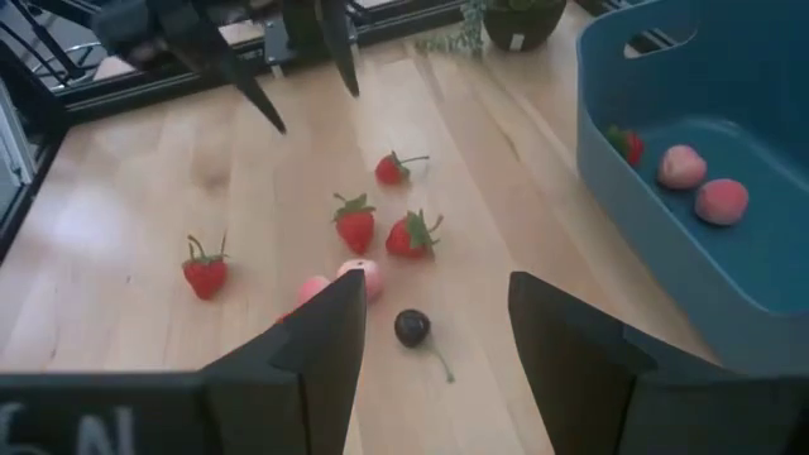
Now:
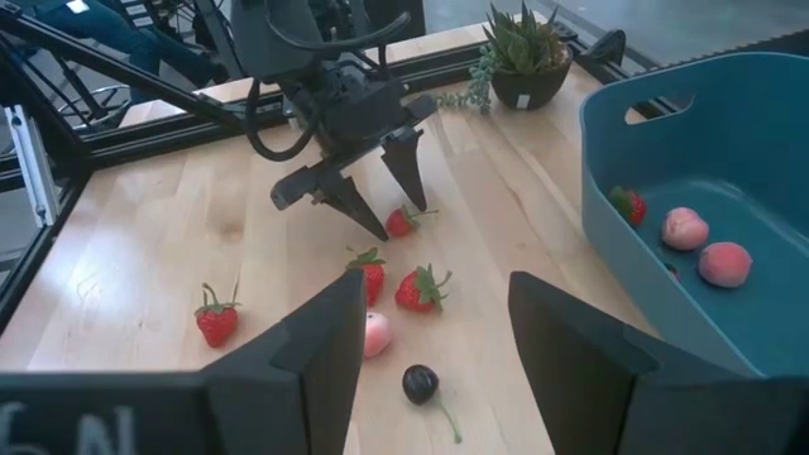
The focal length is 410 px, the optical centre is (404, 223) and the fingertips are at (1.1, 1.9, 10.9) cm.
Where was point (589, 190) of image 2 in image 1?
[586, 128]
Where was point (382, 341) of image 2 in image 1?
[374, 289]
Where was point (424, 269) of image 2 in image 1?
[414, 215]
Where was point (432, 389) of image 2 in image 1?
[425, 333]
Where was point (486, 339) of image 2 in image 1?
[478, 283]
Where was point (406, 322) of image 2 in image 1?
[397, 268]
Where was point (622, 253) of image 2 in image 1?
[618, 192]
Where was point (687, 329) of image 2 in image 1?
[684, 268]
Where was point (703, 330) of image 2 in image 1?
[702, 268]
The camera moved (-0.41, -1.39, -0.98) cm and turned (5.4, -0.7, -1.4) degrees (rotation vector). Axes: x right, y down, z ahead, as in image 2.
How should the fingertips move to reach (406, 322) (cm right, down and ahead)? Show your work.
Match in image 1: (397, 268)
Lens distortion: small, but there's too little parallax to triangulate reliably
Estimated depth ≈ 33.6 cm
Right of the camera = (x − centre x) × depth ÷ focal length = (406 − 404) × 33.6 ÷ 410 = 0.2 cm
Down from the camera = (y − centre y) × depth ÷ focal length = (322 − 223) × 33.6 ÷ 410 = 8.1 cm
From the fingertips = (right, down, depth) − fingertips = (0.2, 8.1, 33.6) − (1.1, 1.9, 10.9) = (-0.9, 6.2, 22.7) cm
Is that point where the fingertips would close? no
